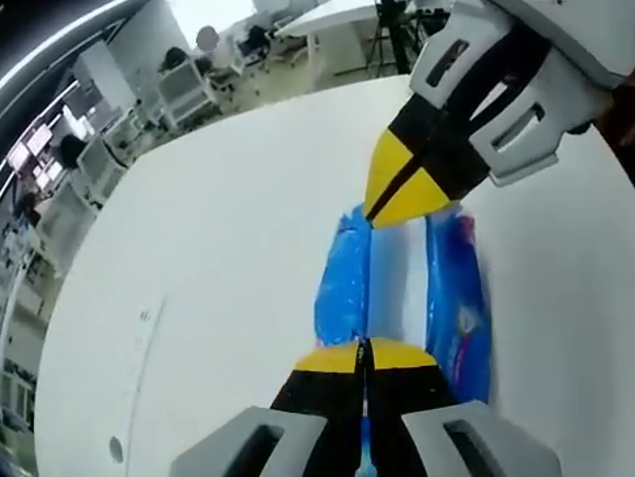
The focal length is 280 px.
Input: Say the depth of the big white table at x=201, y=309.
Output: Looking through the camera, the big white table at x=201, y=309 is about 29cm away.
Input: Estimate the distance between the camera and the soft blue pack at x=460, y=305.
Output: The depth of the soft blue pack at x=460, y=305 is 12cm.
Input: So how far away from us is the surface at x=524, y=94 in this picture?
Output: The surface at x=524, y=94 has a depth from the camera of 7cm.
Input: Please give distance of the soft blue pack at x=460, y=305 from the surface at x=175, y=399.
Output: The vector from the soft blue pack at x=460, y=305 to the surface at x=175, y=399 has a length of 28cm.
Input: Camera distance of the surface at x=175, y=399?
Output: The distance between the lens and the surface at x=175, y=399 is 23cm.
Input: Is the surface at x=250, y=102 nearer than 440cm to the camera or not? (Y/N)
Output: Y
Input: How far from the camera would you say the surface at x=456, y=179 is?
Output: The surface at x=456, y=179 is at a depth of 10cm.
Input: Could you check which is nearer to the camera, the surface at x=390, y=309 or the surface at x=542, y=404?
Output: Of the two, the surface at x=390, y=309 and the surface at x=542, y=404, the one nearest the camera is the surface at x=542, y=404.
